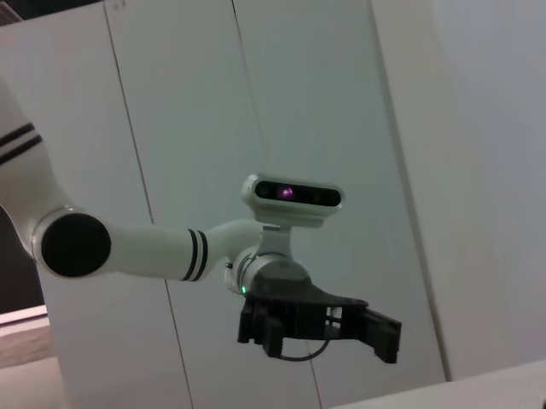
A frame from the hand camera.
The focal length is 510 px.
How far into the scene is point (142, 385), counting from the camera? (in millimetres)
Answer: Approx. 1571 millimetres
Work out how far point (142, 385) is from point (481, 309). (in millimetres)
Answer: Approx. 1006 millimetres
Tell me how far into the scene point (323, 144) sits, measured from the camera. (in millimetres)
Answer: Approx. 1490 millimetres
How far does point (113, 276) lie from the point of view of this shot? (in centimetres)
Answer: Approx. 155.0 centimetres
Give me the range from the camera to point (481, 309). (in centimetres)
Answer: Approx. 115.7 centimetres
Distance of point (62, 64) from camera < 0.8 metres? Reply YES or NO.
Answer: NO
